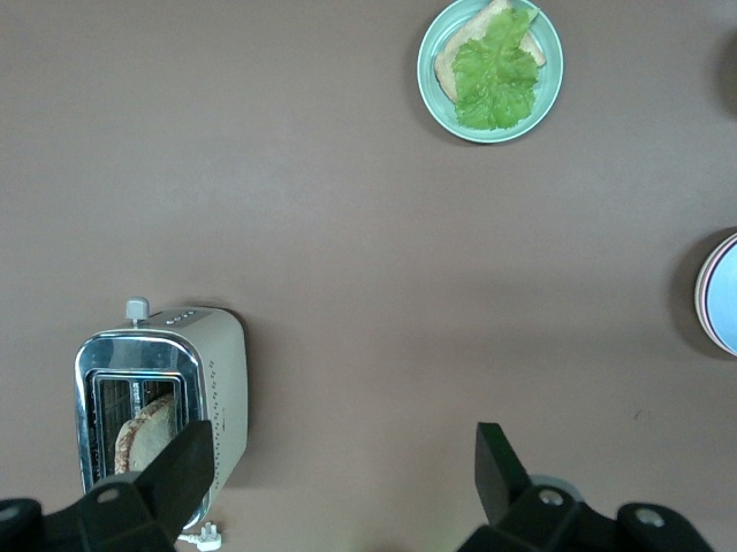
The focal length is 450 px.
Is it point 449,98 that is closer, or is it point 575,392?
point 449,98

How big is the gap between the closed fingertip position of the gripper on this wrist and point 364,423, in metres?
0.55

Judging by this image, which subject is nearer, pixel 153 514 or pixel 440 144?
pixel 153 514

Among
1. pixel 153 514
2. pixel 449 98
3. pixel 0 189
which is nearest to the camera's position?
pixel 153 514

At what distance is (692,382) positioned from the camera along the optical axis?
67.5 cm

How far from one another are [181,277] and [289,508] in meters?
0.41

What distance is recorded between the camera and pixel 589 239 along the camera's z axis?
0.65m

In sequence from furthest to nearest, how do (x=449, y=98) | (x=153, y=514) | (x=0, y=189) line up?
(x=0, y=189), (x=449, y=98), (x=153, y=514)

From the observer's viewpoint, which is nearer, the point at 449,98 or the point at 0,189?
the point at 449,98

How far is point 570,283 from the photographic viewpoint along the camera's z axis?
2.165 feet

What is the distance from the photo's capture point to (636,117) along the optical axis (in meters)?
0.63

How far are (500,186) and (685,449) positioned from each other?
501mm

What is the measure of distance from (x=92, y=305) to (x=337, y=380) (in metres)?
0.39

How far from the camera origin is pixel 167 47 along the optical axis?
0.63 m

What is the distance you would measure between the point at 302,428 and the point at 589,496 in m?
0.47

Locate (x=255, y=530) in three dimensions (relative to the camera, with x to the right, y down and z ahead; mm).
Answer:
(-190, 407, 720)

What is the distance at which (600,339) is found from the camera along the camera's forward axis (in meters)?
0.67

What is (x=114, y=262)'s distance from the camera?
0.67m

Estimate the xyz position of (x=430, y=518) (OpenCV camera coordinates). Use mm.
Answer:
(93, 380, 710)

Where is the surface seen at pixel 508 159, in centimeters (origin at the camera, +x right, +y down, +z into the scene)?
(19.6, -17.6, 64.1)

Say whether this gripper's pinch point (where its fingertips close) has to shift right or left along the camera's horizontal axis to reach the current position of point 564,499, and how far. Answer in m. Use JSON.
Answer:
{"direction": "right", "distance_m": 0.055}

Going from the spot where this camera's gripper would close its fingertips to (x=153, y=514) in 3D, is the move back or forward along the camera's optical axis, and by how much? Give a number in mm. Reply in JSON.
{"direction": "back", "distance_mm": 51}

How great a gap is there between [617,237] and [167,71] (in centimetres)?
69.7

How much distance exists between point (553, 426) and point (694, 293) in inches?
11.33

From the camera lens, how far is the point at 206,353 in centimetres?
53.6

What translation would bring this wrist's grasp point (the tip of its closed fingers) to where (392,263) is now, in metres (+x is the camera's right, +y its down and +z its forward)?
(0.040, -0.088, 0.498)

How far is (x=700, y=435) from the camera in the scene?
68.4 cm
